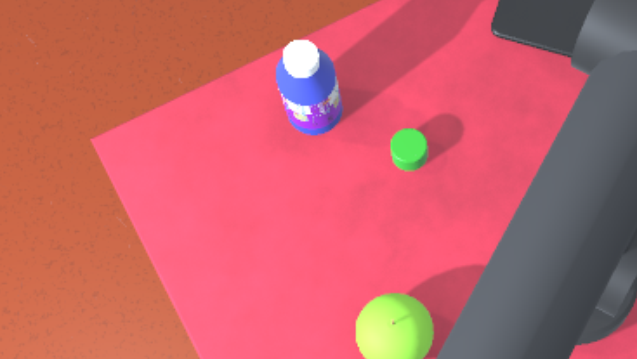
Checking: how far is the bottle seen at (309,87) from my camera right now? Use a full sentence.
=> Along the camera's viewing axis, the bottle seen at (309,87) is 111.6 cm out.
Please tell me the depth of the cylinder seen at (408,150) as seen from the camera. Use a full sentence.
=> The distance between the lens and the cylinder seen at (408,150) is 116.1 cm.
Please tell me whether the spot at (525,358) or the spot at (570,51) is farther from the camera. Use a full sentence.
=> Of the spot at (525,358) and the spot at (570,51), the camera is farther from the spot at (570,51).
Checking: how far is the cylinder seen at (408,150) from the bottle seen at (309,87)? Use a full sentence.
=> The Euclidean distance from the cylinder seen at (408,150) to the bottle seen at (309,87) measures 11.2 cm.
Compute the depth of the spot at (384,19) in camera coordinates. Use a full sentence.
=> Along the camera's viewing axis, the spot at (384,19) is 123.4 cm out.
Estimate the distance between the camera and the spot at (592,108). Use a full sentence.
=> The distance from the camera to the spot at (592,108) is 70.6 cm.
